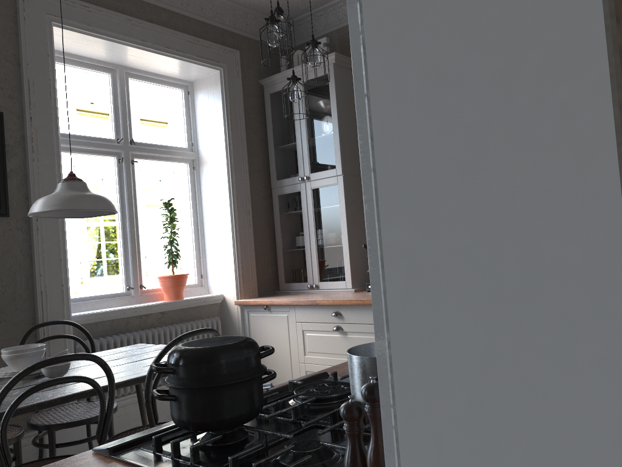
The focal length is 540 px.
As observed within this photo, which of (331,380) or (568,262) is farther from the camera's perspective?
(331,380)

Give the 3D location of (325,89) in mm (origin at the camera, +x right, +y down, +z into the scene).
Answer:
(-73, -1171, 4365)

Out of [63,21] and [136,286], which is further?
[136,286]

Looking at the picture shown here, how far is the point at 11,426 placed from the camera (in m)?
2.69

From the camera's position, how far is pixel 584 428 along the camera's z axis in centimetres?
32

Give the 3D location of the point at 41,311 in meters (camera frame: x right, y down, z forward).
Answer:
(-1.75, 0.47, 3.21)

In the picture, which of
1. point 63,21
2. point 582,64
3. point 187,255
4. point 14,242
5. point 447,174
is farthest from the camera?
point 187,255

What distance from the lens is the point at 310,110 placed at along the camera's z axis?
447 centimetres

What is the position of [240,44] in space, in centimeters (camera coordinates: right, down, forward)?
(-82, -165, 470)

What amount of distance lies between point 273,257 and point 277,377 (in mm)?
1111

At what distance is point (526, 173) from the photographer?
34cm

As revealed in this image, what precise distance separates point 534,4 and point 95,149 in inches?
163

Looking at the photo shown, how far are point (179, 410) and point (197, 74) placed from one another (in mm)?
4055

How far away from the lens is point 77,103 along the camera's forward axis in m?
7.58

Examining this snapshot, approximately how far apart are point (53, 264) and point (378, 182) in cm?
338

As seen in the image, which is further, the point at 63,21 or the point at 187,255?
the point at 187,255

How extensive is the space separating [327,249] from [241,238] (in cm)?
73

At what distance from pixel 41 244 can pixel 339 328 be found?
6.40 feet

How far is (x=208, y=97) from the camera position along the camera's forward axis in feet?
15.0

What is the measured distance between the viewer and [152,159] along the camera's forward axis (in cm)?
437

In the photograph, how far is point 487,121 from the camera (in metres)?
0.36

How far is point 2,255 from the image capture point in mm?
3101

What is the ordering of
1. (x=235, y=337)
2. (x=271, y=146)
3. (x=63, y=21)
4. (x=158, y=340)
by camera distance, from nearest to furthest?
(x=235, y=337) < (x=63, y=21) < (x=158, y=340) < (x=271, y=146)
